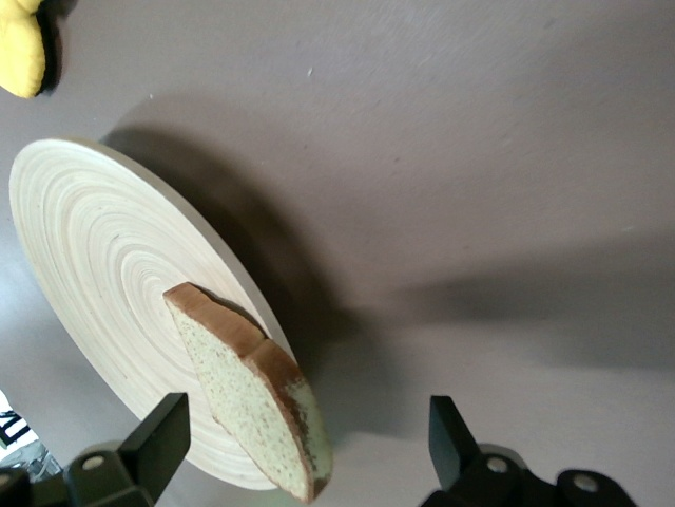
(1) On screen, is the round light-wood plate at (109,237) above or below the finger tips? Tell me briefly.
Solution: The round light-wood plate at (109,237) appears above the finger tips in the image.
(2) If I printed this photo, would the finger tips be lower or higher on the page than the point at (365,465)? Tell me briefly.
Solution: In the photo, the finger tips appear higher than the point at (365,465).
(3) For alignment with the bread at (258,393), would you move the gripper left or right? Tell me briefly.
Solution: The bread at (258,393) lies to the gripper's left.
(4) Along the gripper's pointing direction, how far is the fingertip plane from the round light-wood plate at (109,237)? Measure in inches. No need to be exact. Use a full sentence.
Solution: In the gripper's forward direction, the gap from the tips to the round light-wood plate at (109,237) measures 6 in.
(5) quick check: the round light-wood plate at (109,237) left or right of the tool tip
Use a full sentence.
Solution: With the gripper as reference, the round light-wood plate at (109,237) sits to the left.
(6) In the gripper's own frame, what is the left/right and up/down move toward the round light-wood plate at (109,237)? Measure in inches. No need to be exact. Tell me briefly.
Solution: The gripper should go 6 in left and 2 in up.
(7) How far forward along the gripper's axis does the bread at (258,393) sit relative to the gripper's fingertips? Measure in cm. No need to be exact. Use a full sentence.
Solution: Moving straight along its axis, the tool tip reaches the level of the bread at (258,393) after 4 cm.
